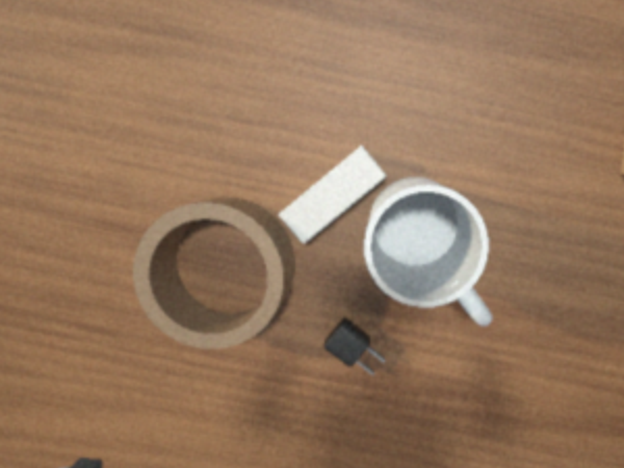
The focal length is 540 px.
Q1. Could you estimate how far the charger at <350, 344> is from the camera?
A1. 38.0 cm

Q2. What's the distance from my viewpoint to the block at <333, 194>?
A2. 35.8 cm

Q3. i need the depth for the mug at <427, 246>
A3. 38.0 cm

